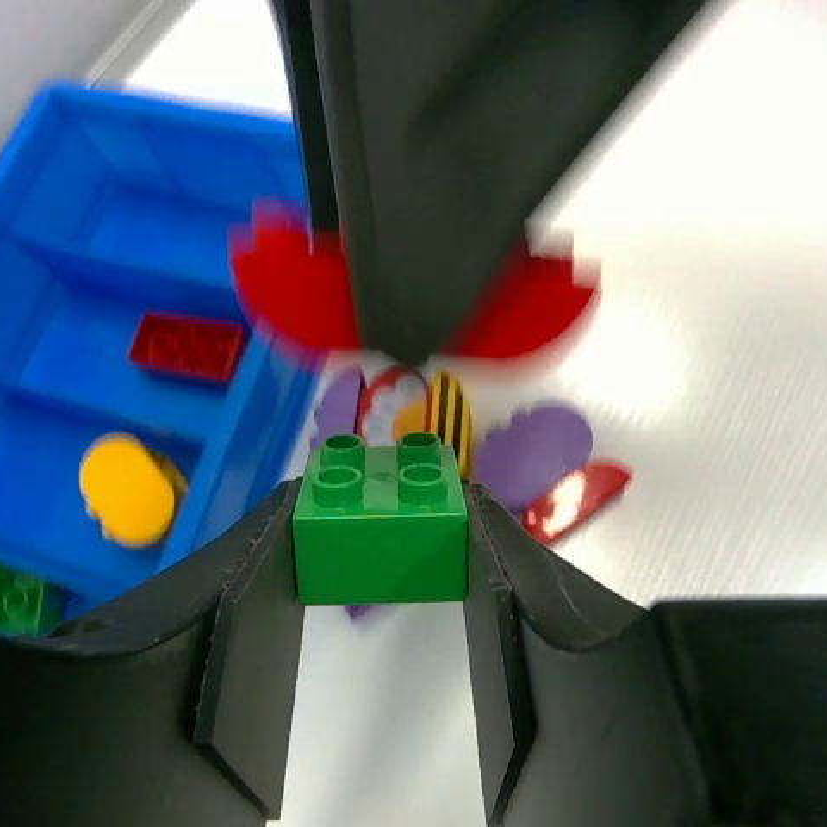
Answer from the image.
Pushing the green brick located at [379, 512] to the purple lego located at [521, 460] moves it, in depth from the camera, farther
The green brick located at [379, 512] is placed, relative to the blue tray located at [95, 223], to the right in this shot.
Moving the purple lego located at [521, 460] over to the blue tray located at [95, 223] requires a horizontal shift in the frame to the left.
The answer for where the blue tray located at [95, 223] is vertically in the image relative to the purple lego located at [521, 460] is up.
